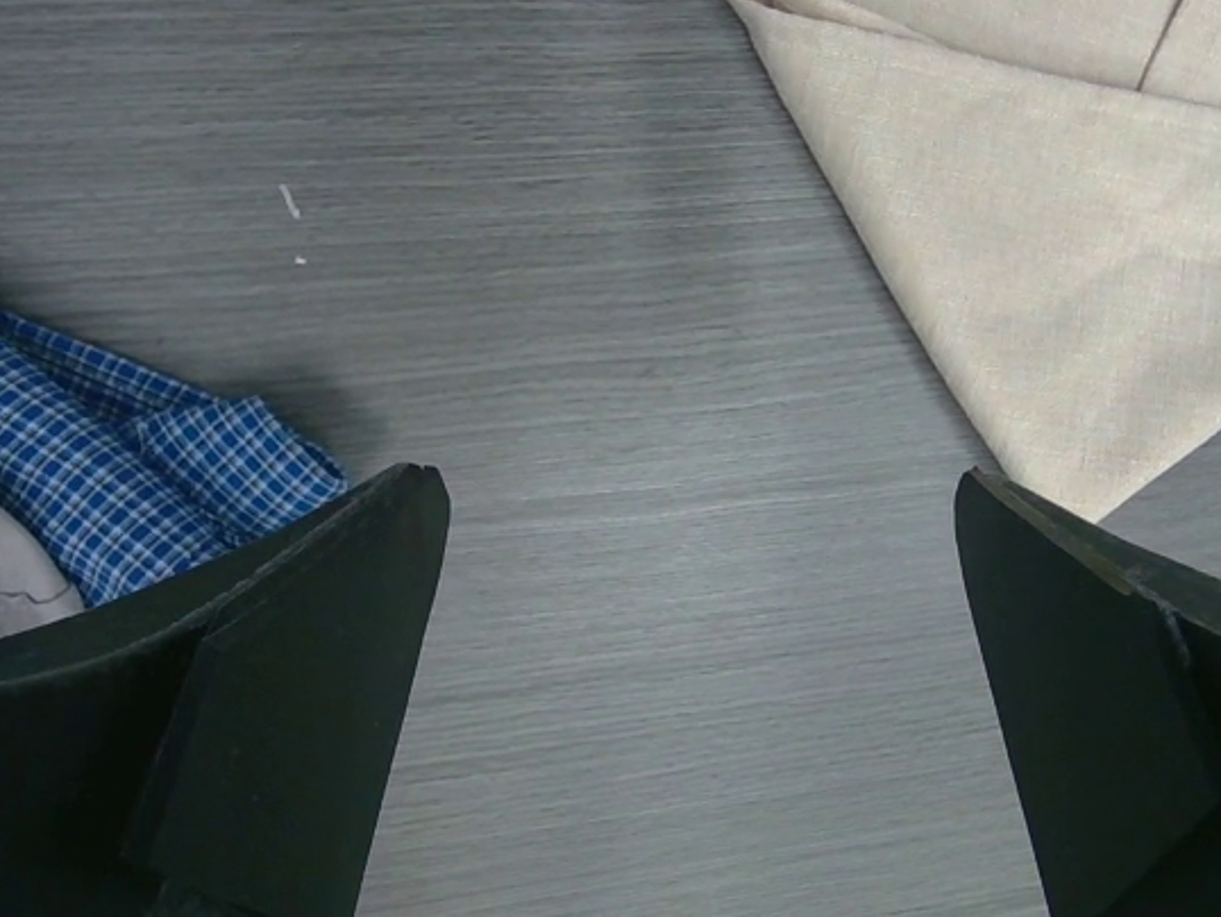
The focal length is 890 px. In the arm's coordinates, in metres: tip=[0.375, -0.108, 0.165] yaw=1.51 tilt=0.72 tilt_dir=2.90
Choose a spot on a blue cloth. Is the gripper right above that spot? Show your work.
Blue cloth: pixel (139, 475)
Where the gripper would land: (633, 356)
Offset right in the picture ≈ -0.138 m
Offset up in the picture ≈ -0.024 m
Picture right, in the arm's axes = (cos(yaw), sin(yaw)) = (cos(1.51), sin(1.51)) = (0.061, 0.998)
Picture up, in the arm's axes = (-sin(yaw), cos(yaw)) = (-0.998, 0.061)
Move = offset right * picture right + offset up * picture up = -0.138 * (0.061, 0.998) + (-0.024) * (-0.998, 0.061) = (0.016, -0.139) m
Target = tip + move = (0.375, -0.108) + (0.016, -0.139) = (0.391, -0.247) m
Length of the move = sqrt(0.016^2 + (-0.139)^2) = 0.140 m
Lined up (within 0.02 m)? 0.140 >= 0.02, so no
